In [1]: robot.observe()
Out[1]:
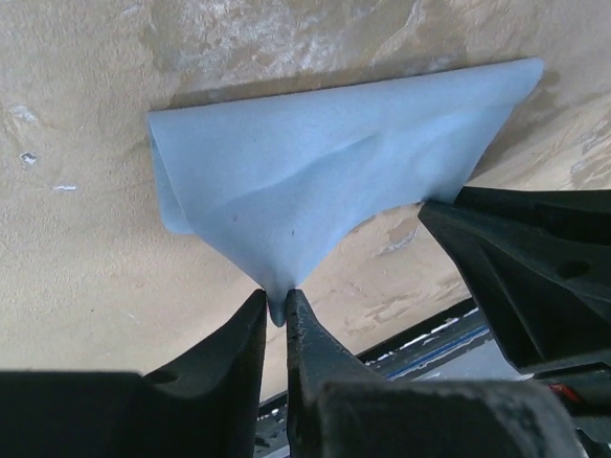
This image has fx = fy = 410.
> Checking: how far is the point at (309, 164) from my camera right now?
I'd say 14.3 centimetres.
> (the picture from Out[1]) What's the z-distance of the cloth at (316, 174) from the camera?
It's about 14.7 centimetres away.
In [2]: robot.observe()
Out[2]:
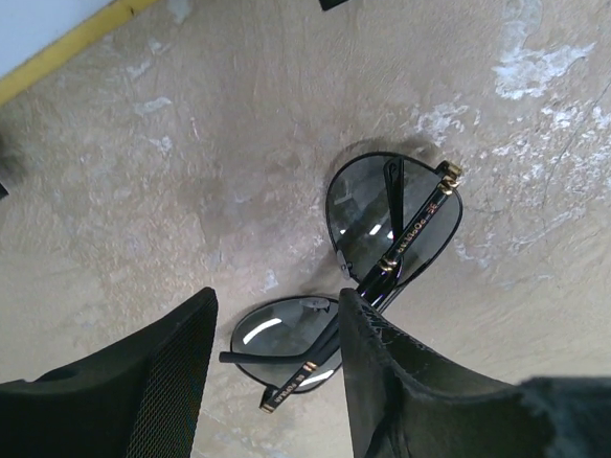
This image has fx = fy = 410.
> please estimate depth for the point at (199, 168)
Depth: 16.2 centimetres.
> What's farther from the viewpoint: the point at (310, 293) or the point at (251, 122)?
the point at (310, 293)
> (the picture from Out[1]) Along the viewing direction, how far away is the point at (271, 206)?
14.7 centimetres, roughly.
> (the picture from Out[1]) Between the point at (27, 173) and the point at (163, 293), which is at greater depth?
My answer is the point at (163, 293).
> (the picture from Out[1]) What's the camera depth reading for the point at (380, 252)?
Approximately 22.0 centimetres.
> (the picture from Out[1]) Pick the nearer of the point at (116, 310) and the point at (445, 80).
Looks like the point at (445, 80).
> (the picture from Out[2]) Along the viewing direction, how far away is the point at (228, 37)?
Depth: 13.9 centimetres.
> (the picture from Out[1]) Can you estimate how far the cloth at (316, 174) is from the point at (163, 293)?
Approximately 8.6 centimetres.
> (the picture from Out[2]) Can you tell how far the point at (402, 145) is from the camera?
Depth: 15.8 centimetres.
